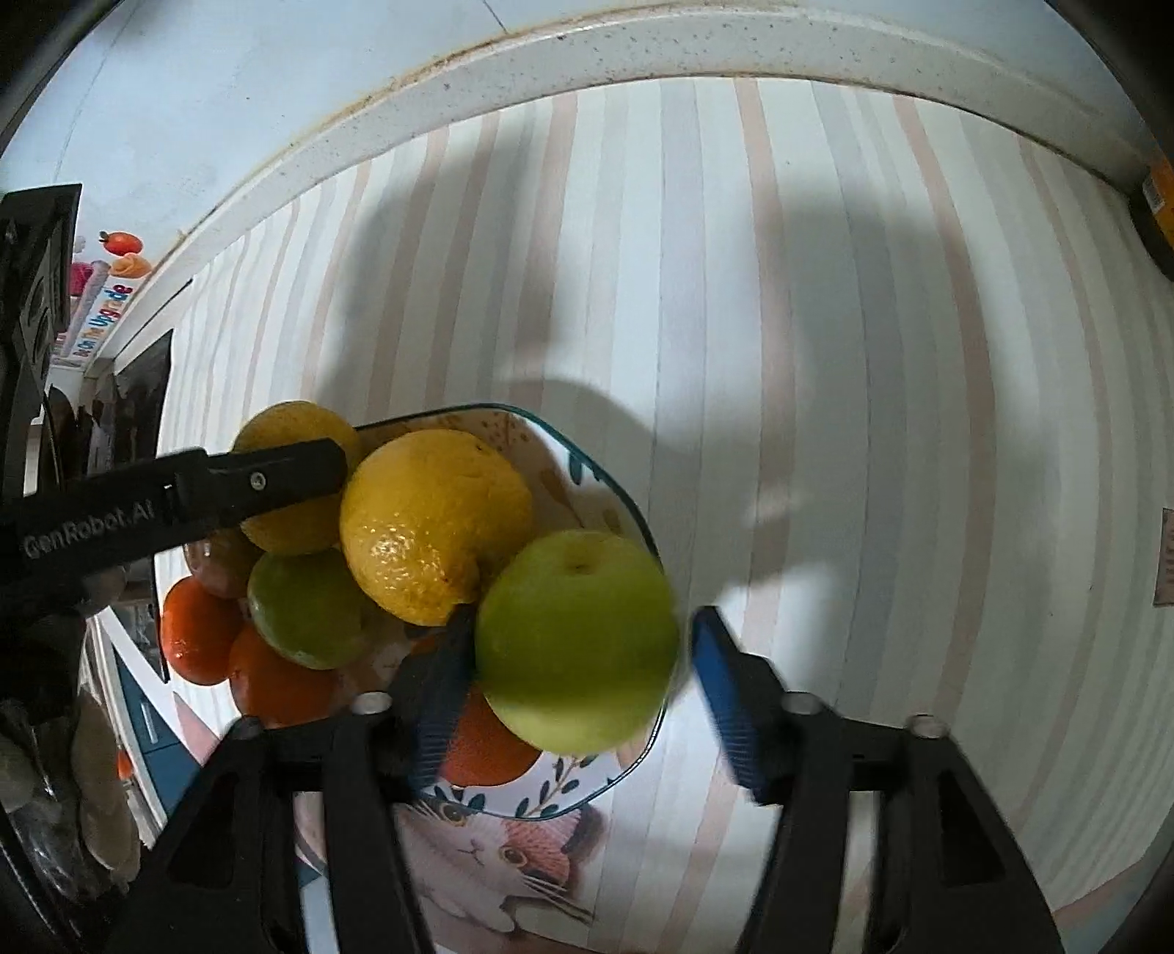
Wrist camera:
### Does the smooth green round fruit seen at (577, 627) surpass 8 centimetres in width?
No.

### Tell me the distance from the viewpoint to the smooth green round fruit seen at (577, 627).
9.9 centimetres.

